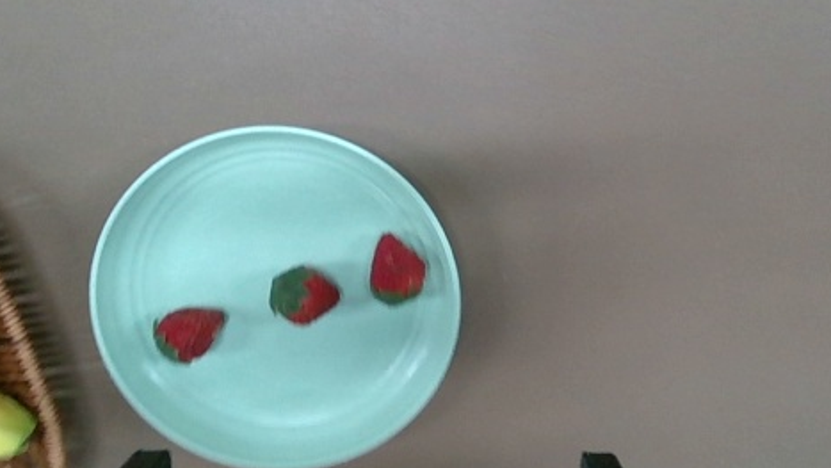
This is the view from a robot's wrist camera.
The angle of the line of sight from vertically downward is 16°.
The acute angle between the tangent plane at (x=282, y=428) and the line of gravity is 62°.
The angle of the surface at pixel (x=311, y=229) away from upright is 89°.
